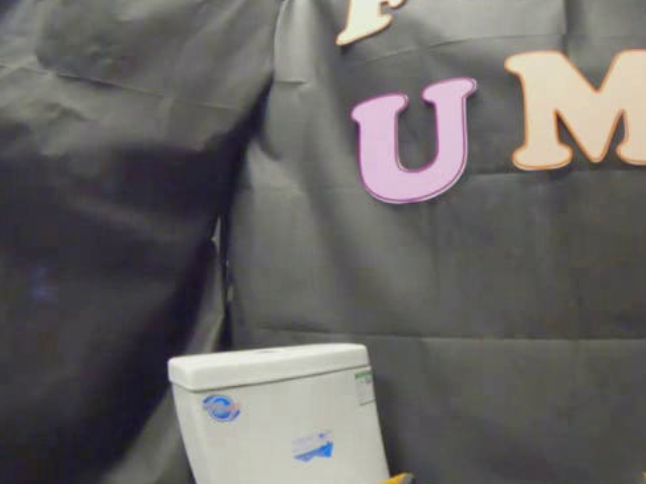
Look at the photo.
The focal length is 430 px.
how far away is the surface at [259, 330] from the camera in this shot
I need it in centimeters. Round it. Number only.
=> 103
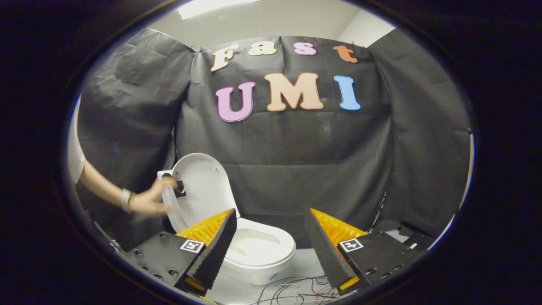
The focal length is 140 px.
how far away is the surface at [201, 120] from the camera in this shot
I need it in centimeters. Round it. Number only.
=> 87
